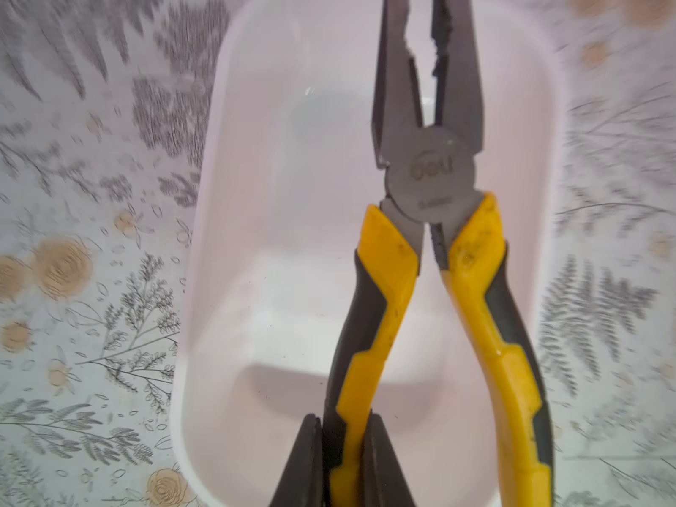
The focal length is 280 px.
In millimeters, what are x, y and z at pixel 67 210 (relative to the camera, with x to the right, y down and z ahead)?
(-181, -27, 201)

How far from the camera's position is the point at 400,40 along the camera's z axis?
0.079m

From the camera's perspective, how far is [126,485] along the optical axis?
0.195m

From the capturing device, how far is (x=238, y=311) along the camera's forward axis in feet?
0.611

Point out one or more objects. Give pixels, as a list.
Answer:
- white storage box [202, 264]

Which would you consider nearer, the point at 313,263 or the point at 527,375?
the point at 527,375

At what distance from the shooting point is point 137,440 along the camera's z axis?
19.5cm

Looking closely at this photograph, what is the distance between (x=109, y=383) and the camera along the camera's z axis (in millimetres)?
197

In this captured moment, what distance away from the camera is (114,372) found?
197 millimetres

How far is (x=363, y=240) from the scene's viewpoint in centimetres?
7.2

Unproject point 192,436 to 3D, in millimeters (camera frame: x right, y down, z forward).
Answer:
(-69, 81, 135)

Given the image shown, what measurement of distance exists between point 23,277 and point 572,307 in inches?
14.54

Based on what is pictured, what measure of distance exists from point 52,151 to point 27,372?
0.462 feet

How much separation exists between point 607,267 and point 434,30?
0.634 feet

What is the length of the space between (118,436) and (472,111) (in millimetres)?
267

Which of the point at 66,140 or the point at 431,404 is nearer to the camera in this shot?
the point at 431,404

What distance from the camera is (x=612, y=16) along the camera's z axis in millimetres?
186
